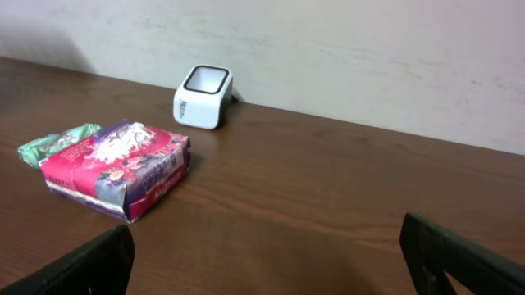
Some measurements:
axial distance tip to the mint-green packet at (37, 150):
23 centimeters
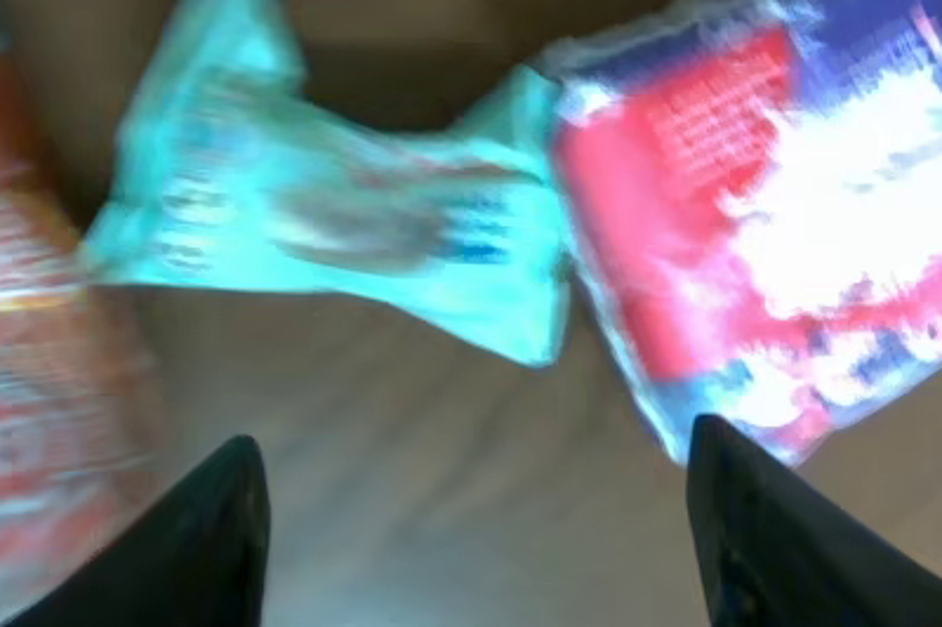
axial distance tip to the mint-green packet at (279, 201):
9 centimeters
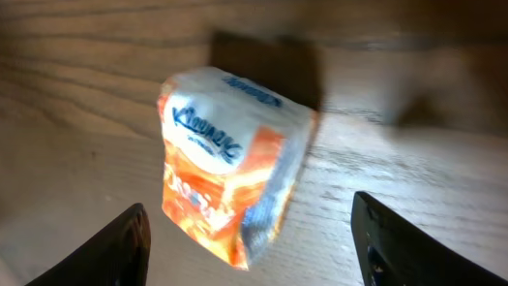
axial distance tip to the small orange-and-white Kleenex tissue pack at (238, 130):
2 centimeters
